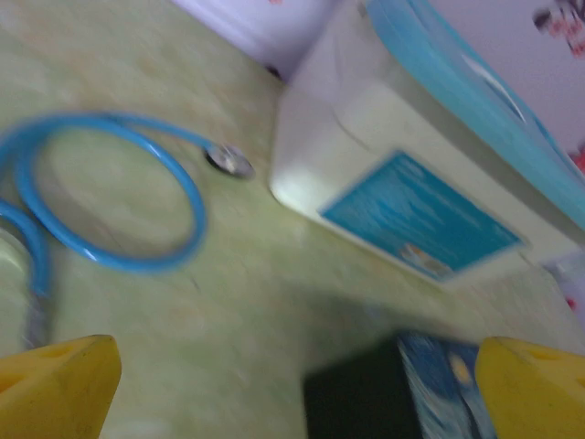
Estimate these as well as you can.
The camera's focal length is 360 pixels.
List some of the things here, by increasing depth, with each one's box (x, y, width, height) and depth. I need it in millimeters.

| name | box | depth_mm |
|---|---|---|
| black box | [303, 332, 193, 107] | 184 |
| blue cable | [0, 113, 213, 187] | 209 |
| white plastic container | [271, 0, 314, 287] | 260 |
| white plastic container | [173, 0, 165, 80] | 472 |

